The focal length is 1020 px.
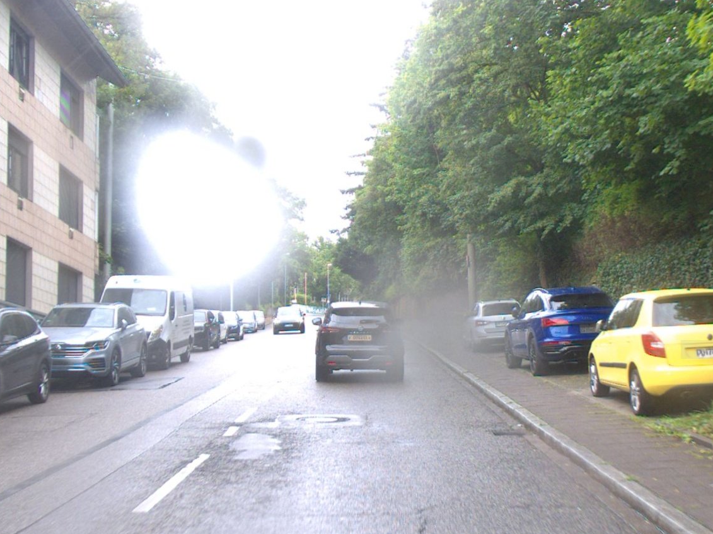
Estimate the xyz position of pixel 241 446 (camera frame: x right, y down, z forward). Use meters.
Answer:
(-1.26, 1.88, 11.19)

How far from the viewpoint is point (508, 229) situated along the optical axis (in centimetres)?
3128

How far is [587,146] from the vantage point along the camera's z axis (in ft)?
66.7

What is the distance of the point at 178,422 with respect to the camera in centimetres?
1347

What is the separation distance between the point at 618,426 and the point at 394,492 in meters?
4.23

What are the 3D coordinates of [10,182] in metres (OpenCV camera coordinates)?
(-8.62, -1.99, 25.82)

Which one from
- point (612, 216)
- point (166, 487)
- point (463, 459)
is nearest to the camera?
point (166, 487)

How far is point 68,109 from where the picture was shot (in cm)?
3060

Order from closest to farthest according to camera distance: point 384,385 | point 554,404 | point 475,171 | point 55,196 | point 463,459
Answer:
point 463,459
point 554,404
point 384,385
point 55,196
point 475,171

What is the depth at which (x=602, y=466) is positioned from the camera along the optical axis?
903 cm

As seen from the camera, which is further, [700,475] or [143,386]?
[143,386]

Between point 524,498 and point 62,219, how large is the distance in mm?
23611

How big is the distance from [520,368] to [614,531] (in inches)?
620

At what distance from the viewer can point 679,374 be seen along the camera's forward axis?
12085 millimetres

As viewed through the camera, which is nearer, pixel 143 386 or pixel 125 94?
pixel 143 386

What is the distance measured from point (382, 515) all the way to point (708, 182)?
555 inches

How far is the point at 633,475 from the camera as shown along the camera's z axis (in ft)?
27.0

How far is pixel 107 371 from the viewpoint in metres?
21.0

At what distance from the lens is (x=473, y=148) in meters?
32.1

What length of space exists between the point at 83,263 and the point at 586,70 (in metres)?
17.0

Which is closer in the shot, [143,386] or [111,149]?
[143,386]

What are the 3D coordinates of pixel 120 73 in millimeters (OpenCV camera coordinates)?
(-7411, -5792, 32445)

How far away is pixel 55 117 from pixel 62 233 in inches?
122
